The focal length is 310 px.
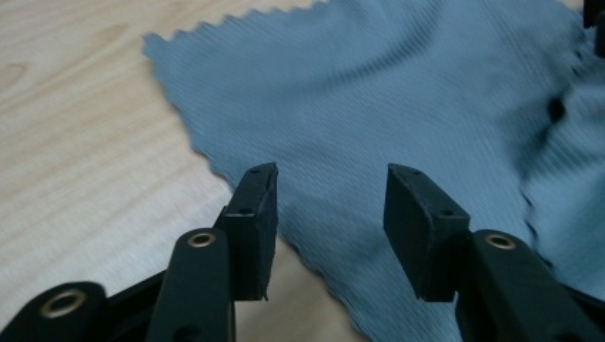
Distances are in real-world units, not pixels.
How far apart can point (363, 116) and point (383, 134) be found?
1.3 centimetres

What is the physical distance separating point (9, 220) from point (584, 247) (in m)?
0.22

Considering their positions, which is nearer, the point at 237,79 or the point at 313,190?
the point at 313,190

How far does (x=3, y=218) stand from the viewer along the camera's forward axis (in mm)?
118

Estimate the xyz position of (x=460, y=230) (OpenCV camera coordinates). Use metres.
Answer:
(0.036, 0.013, 0.070)

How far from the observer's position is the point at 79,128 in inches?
5.39

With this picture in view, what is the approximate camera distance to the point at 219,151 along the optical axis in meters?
0.14

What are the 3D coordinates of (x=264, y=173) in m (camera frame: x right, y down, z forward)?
(-0.012, 0.001, 0.094)

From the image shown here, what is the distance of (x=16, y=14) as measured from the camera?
164mm

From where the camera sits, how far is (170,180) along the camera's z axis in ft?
0.42

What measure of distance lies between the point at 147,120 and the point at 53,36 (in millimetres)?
77

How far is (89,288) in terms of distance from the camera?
5.7 cm

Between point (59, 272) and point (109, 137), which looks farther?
point (109, 137)

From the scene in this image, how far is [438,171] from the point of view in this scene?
137 mm

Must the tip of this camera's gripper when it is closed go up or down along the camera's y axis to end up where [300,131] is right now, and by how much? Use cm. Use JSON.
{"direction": "up", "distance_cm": 2.6}

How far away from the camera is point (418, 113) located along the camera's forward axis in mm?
151

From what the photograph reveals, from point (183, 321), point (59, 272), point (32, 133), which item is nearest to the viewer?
point (183, 321)

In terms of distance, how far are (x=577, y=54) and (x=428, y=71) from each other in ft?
0.30

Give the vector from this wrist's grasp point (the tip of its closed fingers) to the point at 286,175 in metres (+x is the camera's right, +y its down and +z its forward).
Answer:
(-0.017, -0.005, 0.019)

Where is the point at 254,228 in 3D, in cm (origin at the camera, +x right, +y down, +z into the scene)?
(-1.1, 1.3, 7.2)

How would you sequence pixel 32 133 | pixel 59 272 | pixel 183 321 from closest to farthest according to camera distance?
pixel 183 321 < pixel 59 272 < pixel 32 133

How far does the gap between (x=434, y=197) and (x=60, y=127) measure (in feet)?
0.51

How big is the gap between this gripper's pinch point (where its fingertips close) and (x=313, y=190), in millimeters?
18

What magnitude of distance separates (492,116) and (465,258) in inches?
4.43

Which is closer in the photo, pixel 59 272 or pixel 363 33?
pixel 59 272

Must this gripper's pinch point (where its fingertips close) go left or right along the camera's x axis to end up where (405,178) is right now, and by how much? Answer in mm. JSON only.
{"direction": "right", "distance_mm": 20}

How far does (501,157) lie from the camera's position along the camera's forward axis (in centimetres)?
14.2
